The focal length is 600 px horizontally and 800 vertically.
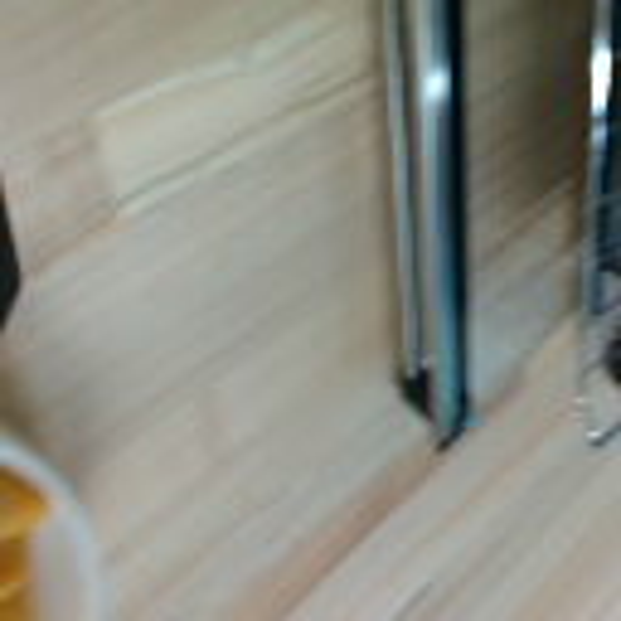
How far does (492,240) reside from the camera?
15.04 inches

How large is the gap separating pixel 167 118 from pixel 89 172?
0.114ft

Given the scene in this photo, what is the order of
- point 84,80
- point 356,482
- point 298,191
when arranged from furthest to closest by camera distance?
point 356,482
point 298,191
point 84,80

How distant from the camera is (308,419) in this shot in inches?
13.16

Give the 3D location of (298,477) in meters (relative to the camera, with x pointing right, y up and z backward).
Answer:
(-0.007, -0.072, -0.343)

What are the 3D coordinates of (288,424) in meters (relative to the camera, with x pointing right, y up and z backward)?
(-0.012, -0.047, -0.328)

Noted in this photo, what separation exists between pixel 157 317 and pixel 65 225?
5.1 cm

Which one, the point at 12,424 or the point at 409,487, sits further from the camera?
the point at 409,487

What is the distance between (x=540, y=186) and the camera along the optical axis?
39.4cm

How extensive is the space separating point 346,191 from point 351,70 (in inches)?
1.74

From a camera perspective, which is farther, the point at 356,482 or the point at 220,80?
the point at 356,482

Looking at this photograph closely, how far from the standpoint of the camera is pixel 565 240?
0.426 metres

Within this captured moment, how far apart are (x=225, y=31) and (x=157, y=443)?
14.5 centimetres

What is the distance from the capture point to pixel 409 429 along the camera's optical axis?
386mm

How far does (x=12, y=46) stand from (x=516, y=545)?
0.460 meters

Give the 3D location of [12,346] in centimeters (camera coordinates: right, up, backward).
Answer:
(-11.8, -1.1, -23.9)

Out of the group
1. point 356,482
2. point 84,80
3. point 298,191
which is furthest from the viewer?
point 356,482

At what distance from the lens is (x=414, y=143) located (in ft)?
0.982

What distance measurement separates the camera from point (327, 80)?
280 mm

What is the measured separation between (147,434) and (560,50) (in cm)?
29.1

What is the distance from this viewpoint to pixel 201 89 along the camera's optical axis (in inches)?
9.81

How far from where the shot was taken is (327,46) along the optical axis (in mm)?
275

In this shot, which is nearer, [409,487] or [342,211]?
[342,211]
